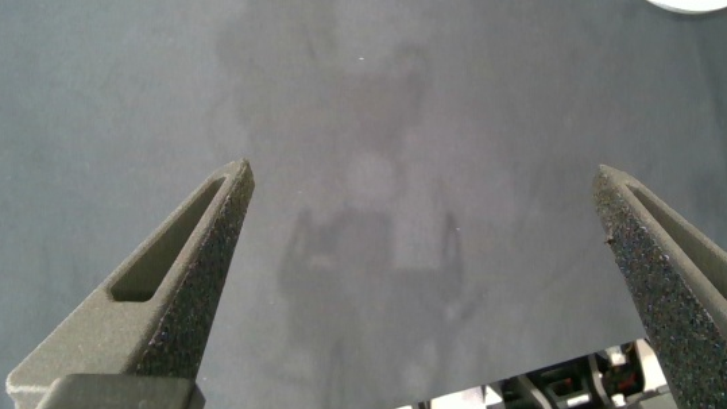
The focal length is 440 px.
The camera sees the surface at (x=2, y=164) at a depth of 31.8 cm.
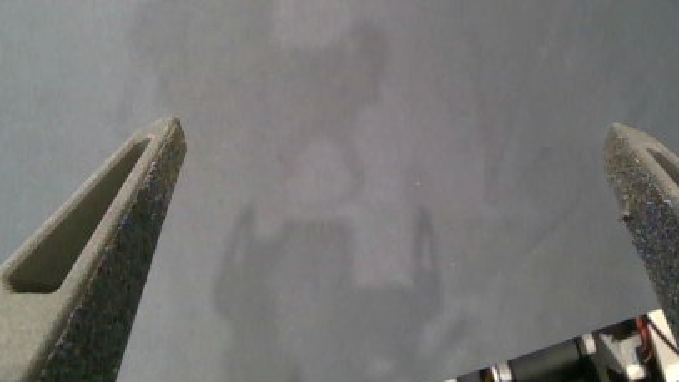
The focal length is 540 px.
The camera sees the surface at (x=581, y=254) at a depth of 34.5 cm.
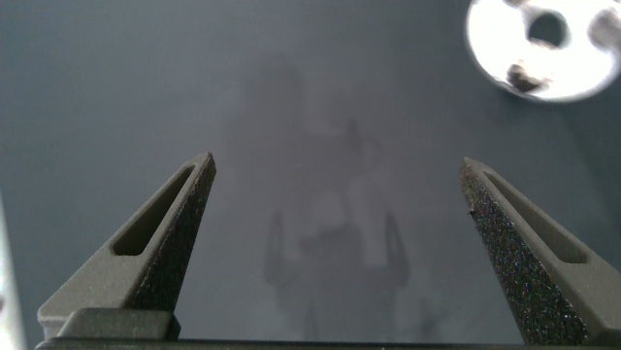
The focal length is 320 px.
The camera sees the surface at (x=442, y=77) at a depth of 31.5 cm.
